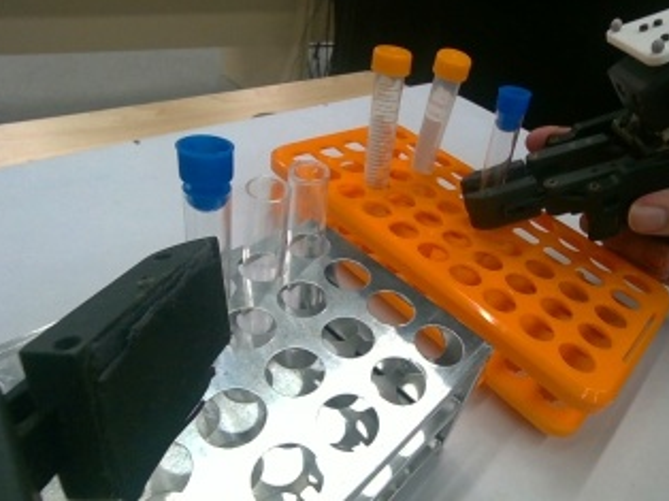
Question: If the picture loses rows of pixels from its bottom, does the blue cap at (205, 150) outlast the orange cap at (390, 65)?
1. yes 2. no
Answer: 2.

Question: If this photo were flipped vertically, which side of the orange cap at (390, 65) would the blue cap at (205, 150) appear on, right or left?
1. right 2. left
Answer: 2.

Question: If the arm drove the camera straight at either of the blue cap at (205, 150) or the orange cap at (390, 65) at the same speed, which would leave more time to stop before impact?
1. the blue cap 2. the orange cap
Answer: 2.

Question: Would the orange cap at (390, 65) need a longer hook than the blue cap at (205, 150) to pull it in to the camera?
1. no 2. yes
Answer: 2.

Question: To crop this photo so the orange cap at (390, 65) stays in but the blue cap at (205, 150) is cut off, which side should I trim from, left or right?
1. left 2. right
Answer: 1.

